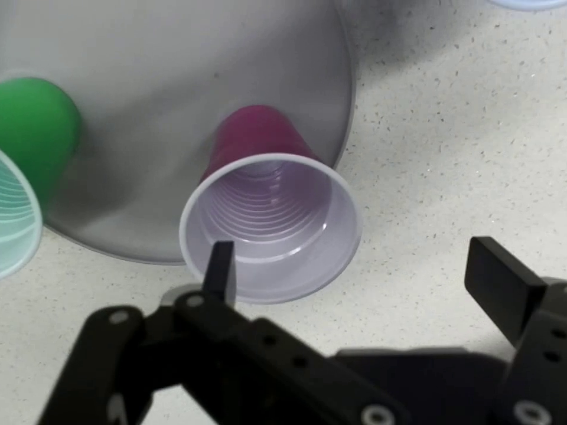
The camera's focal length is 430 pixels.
Q1. Looking at this photo, would you say the surface at 292,288 is nearer to the camera than the surface at 87,203? Answer yes or no.
A1. yes

Q2. How much more remote from the camera is the surface at 218,163 than the surface at 269,371? Roughly is fine.
A2. about 5 in

Q3. Which one is more distant from the lens: the surface at 78,58 or the surface at 435,149?
A3. the surface at 435,149

